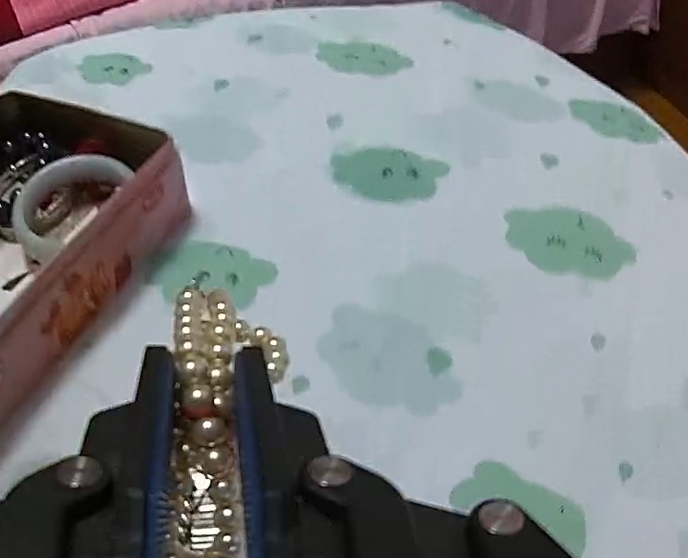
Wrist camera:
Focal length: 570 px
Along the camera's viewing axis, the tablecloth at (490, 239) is 28.0 cm out.
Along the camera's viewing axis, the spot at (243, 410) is 10.0 cm out.
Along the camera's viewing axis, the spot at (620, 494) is 19.3 cm out.
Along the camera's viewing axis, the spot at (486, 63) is 37.4 cm out.
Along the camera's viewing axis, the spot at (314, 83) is 36.4 cm out.
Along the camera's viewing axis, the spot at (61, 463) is 7.5 cm out.
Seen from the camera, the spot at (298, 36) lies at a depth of 40.3 cm.
